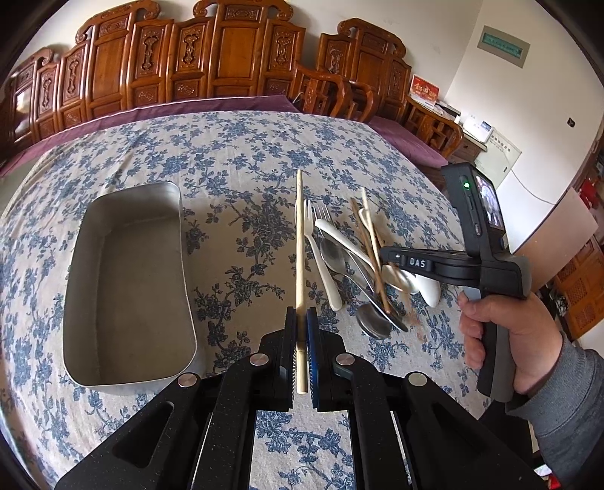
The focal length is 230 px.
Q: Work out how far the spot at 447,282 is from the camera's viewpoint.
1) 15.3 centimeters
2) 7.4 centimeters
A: 1)
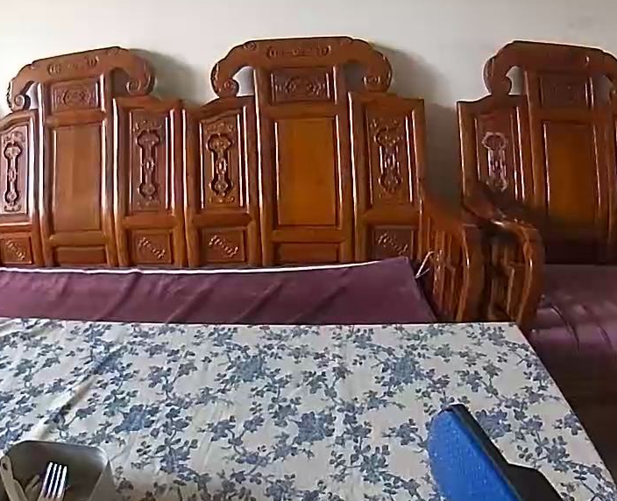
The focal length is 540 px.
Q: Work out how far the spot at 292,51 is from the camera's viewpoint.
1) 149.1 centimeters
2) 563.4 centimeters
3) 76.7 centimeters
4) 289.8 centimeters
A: 1)
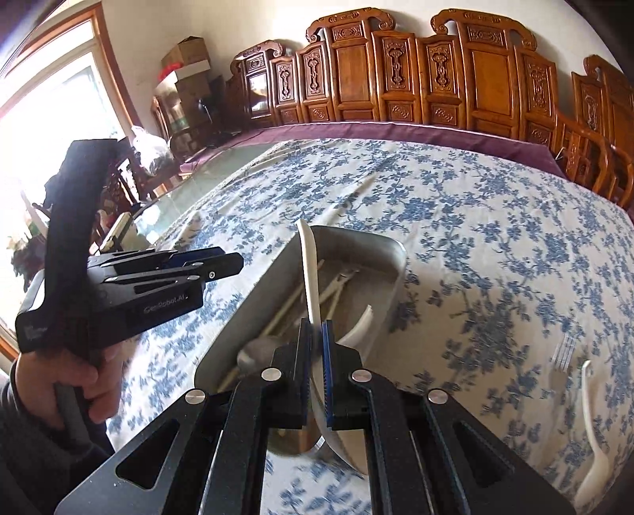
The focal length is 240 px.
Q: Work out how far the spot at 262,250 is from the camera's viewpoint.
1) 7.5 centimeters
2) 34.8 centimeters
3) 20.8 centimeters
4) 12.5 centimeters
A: 2)
